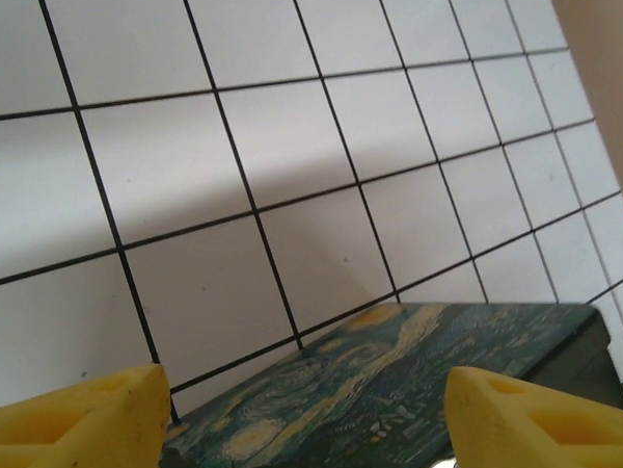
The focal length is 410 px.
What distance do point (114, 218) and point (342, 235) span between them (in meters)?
0.17

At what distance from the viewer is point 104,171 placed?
27.2 cm

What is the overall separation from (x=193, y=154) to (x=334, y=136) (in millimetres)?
125

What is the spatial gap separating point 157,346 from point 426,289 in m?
0.23

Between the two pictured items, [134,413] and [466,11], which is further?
[466,11]

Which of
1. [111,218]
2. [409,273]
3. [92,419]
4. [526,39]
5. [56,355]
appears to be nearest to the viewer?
[92,419]

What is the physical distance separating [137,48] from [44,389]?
23.8cm

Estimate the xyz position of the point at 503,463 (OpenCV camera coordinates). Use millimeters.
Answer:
(32, 38, 69)

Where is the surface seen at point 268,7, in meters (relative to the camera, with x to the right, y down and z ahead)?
(-0.037, -0.195, 0.353)

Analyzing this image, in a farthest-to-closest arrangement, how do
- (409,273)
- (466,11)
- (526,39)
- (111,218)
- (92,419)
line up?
1. (526,39)
2. (466,11)
3. (409,273)
4. (111,218)
5. (92,419)

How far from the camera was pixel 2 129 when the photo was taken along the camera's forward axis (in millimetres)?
251

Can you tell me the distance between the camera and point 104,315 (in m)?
0.26

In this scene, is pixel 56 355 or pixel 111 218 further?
pixel 111 218

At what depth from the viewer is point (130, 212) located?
10.82 inches

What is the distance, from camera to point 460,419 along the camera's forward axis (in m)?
0.09

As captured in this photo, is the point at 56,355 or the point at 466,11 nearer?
the point at 56,355

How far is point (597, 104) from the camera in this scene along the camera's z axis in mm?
575

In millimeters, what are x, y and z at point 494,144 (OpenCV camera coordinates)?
(199, -98, 450)

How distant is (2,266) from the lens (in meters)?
0.24

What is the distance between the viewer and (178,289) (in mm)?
280

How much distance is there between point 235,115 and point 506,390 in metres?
0.29

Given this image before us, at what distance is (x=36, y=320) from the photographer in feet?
0.79

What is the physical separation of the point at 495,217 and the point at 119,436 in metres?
0.43
